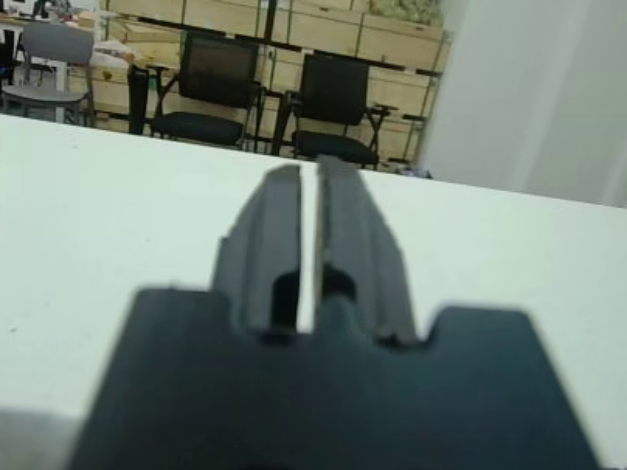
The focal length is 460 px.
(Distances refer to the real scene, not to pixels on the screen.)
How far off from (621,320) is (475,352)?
392mm

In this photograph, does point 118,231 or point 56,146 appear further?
point 56,146

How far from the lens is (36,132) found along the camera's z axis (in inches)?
22.17

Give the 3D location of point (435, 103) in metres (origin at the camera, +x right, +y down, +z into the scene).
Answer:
(0.750, -0.814, 2.794)

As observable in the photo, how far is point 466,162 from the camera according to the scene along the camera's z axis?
2.772 metres

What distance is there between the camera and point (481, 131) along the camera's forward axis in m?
2.697

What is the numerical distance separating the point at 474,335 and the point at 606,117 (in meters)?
2.896

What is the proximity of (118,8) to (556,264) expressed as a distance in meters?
3.132

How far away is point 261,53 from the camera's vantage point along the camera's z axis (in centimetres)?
285.3

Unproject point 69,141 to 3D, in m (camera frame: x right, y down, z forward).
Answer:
(-0.301, -0.115, 0.554)

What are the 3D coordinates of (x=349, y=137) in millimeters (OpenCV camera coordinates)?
(237, -638, 2953)

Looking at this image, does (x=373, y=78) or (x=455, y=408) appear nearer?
(x=455, y=408)

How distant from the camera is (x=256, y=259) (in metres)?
0.079

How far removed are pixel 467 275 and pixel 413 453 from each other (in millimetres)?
375

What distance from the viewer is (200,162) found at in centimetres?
57.7

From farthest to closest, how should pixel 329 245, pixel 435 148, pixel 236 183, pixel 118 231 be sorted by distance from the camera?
pixel 435 148 → pixel 236 183 → pixel 118 231 → pixel 329 245

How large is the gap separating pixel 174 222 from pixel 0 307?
162 mm

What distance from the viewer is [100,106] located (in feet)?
9.246

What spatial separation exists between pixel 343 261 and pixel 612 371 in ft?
1.011

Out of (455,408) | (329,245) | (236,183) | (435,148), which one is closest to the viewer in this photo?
(455,408)

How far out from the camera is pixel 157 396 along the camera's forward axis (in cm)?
5.0

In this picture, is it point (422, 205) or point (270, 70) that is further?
point (270, 70)

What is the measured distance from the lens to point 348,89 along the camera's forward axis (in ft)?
8.969
